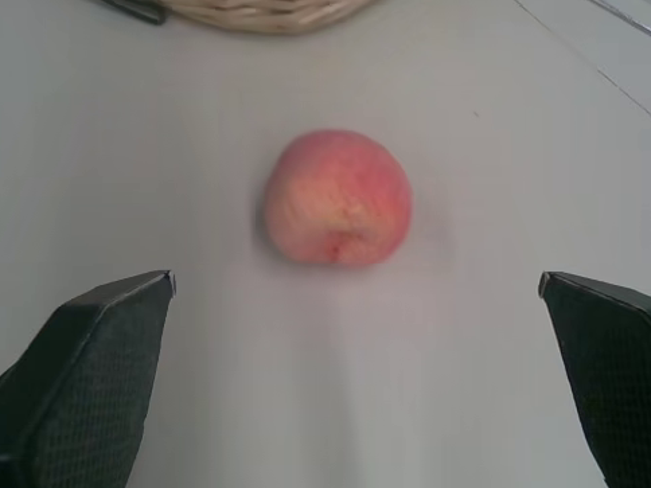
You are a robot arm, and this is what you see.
the peach width across:
6 cm
